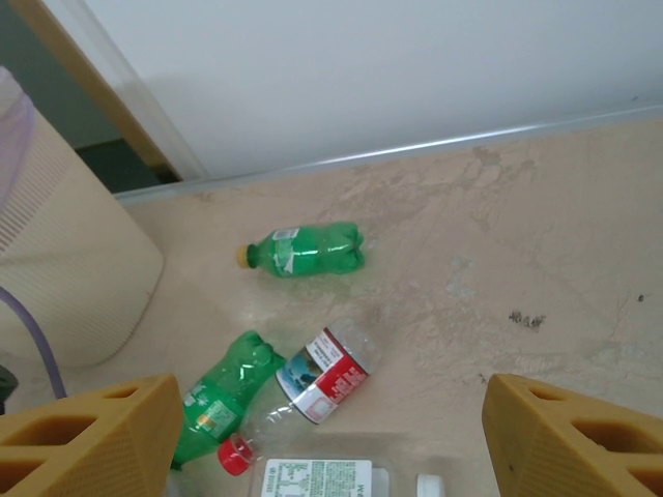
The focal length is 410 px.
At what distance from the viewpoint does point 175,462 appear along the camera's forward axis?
38.5cm

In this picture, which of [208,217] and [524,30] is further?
[208,217]

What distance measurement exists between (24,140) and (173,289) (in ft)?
0.839

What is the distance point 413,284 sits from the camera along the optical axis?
18.13 inches

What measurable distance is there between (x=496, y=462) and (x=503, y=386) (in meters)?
0.019

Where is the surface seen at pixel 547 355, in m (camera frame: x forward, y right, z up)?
(0.368, 0.198, -0.100)

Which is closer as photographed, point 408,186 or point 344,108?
point 408,186

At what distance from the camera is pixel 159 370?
0.502m

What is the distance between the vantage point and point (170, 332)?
1.750ft

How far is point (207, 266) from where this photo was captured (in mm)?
589

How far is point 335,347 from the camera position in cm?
36.5

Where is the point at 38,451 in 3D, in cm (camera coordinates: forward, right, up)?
(6.1, -4.3, -3.1)

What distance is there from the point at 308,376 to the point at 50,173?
35.4 centimetres

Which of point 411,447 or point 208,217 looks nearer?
point 411,447

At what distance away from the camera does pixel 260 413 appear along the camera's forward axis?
0.372m

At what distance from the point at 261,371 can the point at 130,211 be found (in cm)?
49.7

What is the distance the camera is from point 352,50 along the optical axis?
1.905ft

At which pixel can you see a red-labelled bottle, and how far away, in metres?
(322, 378), 0.358 metres
